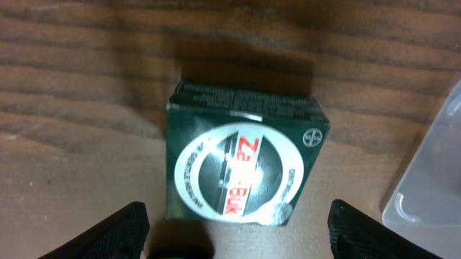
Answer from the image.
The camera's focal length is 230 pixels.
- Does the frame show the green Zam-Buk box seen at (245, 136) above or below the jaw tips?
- In the frame, the green Zam-Buk box seen at (245, 136) is above the jaw tips.
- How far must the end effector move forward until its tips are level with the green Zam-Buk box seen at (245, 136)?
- 0.009 m more.
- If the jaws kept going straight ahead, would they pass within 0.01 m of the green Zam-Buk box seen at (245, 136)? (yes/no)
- no
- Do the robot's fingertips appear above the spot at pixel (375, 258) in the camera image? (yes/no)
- Yes.
